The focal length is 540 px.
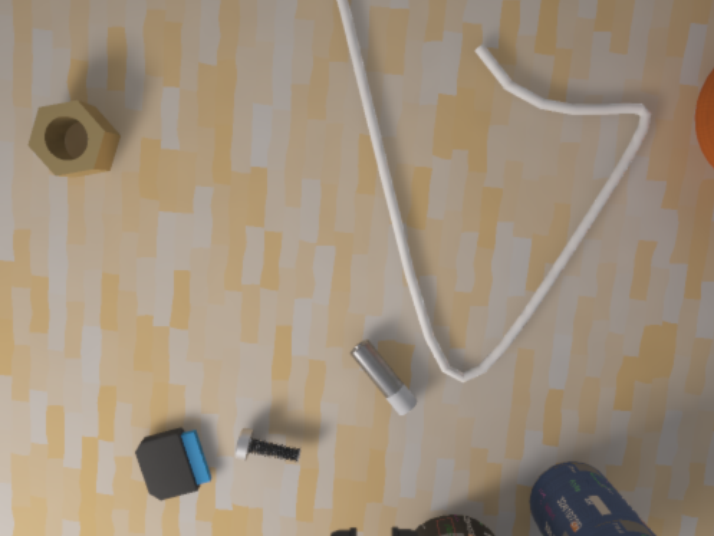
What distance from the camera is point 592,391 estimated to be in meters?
0.339

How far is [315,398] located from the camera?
0.341m

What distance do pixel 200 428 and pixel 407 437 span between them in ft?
0.435

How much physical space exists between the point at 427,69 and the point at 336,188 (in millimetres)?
88

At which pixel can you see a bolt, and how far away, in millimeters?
(263,447), 333 millimeters

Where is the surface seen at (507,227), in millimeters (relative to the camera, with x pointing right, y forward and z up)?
(92, 326, 25)

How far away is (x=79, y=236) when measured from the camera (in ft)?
1.083

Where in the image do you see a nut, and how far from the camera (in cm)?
[56,131], 31.3 cm

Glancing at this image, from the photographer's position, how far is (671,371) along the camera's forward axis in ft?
1.103

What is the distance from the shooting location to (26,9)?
31.3 centimetres

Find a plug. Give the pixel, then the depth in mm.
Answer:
(173, 463), 337 mm

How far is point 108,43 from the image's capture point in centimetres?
31.5

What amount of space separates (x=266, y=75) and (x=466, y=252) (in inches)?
6.28

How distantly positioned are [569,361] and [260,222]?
0.212m

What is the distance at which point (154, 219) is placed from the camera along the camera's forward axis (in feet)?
1.076

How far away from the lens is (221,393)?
342mm

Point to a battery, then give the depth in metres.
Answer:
[384,377], 0.324 metres

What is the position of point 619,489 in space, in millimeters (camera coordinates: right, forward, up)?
(171, 347, -144)
